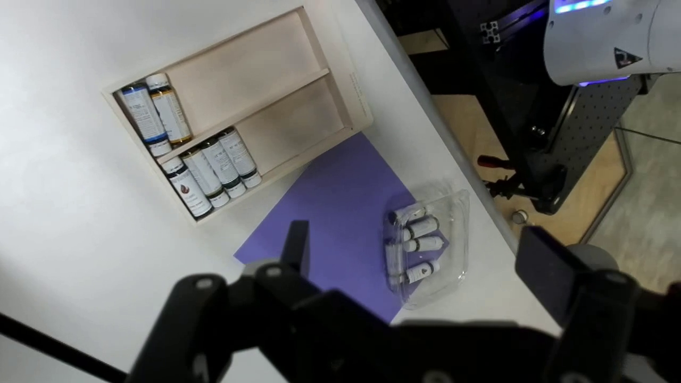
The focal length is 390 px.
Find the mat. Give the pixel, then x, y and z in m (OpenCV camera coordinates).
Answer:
[341, 213], at (-0.002, 0.030, 0.604)

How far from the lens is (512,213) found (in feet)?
6.913

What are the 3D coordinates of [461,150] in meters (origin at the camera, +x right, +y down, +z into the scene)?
(0.220, -0.080, 0.722)

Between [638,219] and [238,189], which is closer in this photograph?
[238,189]

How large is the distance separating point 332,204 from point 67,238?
0.332m

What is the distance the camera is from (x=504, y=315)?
0.897m

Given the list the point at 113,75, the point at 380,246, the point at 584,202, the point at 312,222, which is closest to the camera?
the point at 113,75

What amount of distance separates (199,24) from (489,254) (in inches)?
26.84

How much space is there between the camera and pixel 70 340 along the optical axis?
44.6cm

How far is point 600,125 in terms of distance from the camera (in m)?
0.841

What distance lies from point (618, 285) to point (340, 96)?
45.9 cm

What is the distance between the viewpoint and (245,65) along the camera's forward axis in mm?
485

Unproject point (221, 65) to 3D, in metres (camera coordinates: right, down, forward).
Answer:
(-0.147, -0.155, 0.471)

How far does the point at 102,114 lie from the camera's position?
0.420 meters

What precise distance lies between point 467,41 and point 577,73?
7.78 inches

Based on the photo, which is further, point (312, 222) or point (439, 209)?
point (439, 209)

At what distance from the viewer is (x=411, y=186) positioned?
2.196ft

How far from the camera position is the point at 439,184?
2.304ft

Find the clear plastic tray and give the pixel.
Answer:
(458, 250)

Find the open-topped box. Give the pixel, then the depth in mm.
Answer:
[343,74], 526 mm
